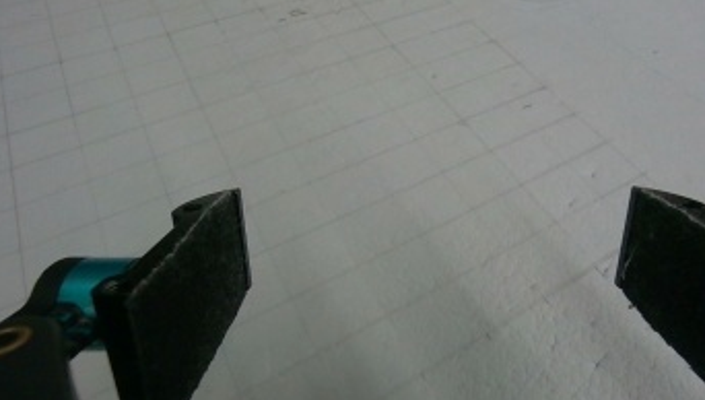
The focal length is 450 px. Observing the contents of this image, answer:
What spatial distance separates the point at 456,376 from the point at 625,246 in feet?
0.203

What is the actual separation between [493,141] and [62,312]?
0.157 m

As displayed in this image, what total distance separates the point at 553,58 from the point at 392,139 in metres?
0.099

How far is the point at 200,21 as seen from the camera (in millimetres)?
232

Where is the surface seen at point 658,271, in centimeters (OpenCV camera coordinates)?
(5.9, 1.4, 8.2)

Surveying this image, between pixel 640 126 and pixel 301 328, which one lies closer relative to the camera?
pixel 301 328

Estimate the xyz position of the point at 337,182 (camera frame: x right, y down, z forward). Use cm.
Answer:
(-0.5, -0.7, 17.1)

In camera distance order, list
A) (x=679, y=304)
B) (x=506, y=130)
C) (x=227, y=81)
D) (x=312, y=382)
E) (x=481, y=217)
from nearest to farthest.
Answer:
(x=679, y=304) < (x=312, y=382) < (x=481, y=217) < (x=506, y=130) < (x=227, y=81)

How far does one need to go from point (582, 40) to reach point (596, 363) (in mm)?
168

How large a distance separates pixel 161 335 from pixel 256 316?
71mm

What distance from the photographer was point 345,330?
0.137 m

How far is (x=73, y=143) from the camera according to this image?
0.185 m

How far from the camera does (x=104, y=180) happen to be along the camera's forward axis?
0.568ft

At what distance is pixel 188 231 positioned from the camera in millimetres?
81

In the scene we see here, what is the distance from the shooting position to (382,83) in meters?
0.203

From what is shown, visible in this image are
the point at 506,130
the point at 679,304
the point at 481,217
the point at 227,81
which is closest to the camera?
the point at 679,304

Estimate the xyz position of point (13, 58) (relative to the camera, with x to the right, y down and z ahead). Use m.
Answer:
(-0.156, -0.065, 0.216)

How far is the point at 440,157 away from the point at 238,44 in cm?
11.7

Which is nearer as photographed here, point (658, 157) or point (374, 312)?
point (374, 312)

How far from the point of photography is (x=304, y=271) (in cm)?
14.9

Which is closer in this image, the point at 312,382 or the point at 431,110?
the point at 312,382

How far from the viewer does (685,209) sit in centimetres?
7.7

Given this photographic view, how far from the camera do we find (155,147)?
0.182 metres
